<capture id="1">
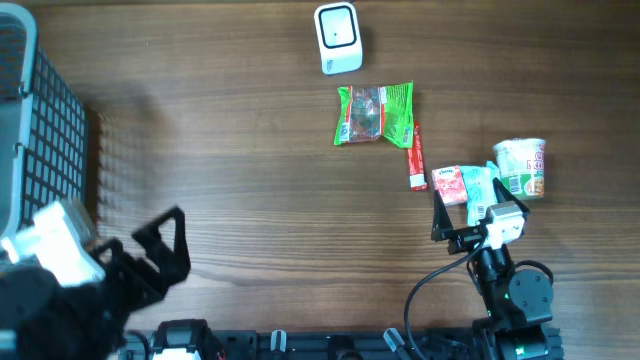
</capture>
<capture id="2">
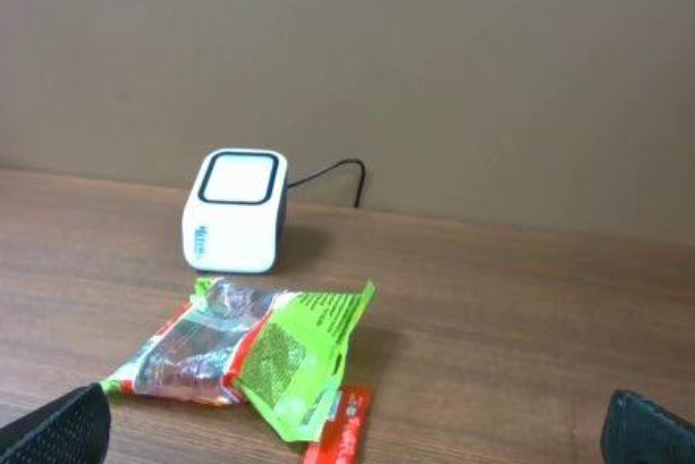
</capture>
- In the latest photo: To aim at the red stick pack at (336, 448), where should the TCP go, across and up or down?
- 0.5 inches to the left, then 7.1 inches down
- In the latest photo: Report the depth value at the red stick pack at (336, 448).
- 12.2 inches
